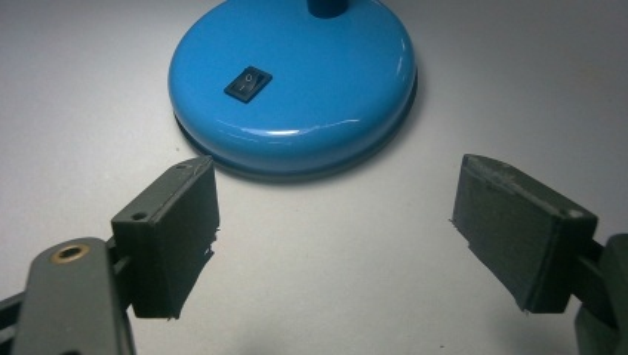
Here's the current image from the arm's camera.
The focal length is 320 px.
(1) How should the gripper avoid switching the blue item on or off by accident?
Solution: Keep the fingers off its black switch.
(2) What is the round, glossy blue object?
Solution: It looks like the base of a desk lamp.
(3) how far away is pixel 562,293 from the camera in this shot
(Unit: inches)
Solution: ~3 inches
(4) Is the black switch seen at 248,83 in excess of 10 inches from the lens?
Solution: No
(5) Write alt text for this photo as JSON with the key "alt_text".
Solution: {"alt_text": "Two dark gripper fingers open over a pale surface, facing a round, glossy blue base with a black switch."}
